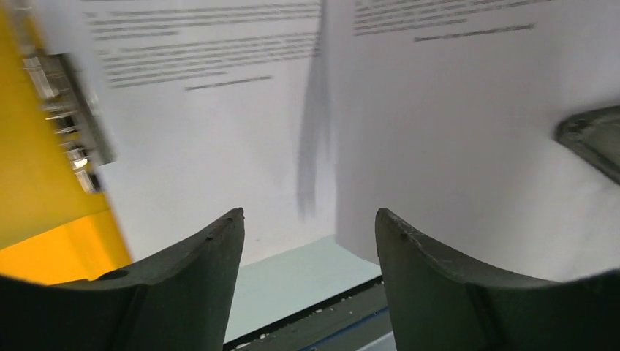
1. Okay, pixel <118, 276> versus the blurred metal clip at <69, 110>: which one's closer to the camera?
Pixel <118, 276>.
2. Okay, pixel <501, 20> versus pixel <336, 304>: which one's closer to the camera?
Pixel <501, 20>.
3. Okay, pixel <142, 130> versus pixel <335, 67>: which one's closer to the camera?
Pixel <142, 130>.
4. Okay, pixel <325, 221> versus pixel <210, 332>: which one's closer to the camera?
Pixel <210, 332>.
